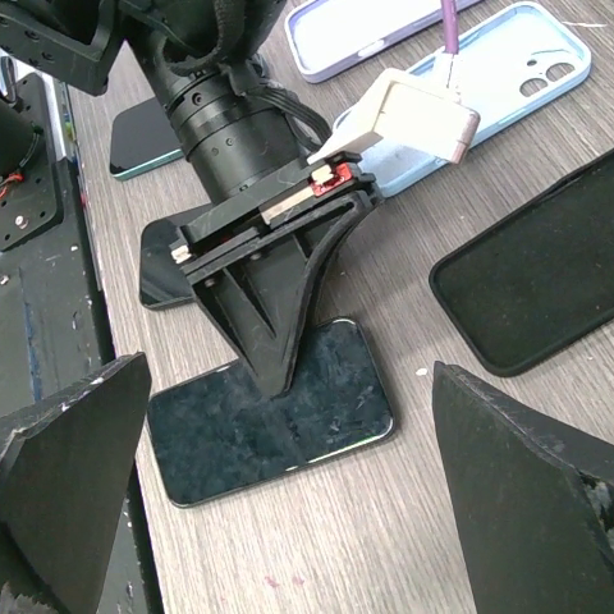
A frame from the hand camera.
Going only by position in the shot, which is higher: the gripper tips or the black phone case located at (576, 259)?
the black phone case located at (576, 259)
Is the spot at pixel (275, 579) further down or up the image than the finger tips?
down
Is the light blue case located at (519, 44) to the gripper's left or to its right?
right
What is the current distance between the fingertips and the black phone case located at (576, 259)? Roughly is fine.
21 cm
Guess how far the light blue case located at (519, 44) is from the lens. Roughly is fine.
35 cm
